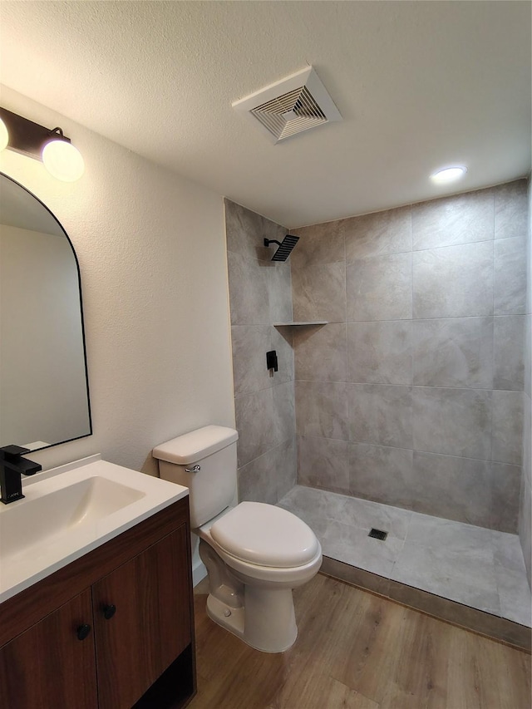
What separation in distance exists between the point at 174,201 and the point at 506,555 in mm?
2722

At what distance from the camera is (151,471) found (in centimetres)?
161

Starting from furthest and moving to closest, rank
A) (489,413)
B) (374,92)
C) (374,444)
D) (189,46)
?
(374,444)
(489,413)
(374,92)
(189,46)

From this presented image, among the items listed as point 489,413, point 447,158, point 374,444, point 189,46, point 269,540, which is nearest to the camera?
point 189,46

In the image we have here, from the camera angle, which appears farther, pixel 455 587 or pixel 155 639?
pixel 455 587

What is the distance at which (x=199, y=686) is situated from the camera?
51.5 inches

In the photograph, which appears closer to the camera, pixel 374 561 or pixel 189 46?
pixel 189 46

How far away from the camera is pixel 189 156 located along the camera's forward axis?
5.17ft

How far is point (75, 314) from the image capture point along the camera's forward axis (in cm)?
132

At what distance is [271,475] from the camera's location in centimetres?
252

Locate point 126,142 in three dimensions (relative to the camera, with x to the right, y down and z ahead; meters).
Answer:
(-0.60, -0.92, 1.45)

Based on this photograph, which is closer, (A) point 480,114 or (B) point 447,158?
(A) point 480,114

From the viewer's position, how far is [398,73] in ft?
3.64

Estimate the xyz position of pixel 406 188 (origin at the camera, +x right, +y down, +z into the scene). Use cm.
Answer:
(85, -101, 204)

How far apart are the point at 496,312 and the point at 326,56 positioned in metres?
1.75

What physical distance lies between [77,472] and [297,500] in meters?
1.82

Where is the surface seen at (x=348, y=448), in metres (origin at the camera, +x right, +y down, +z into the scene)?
(0.66, 0.74, 2.65)

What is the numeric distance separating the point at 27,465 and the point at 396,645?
1.65 metres

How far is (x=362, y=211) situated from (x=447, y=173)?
2.13 ft

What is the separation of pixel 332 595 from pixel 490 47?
2321mm

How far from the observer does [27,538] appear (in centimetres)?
106

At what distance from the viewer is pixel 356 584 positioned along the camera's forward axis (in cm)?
178

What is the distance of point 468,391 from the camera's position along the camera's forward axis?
219 centimetres
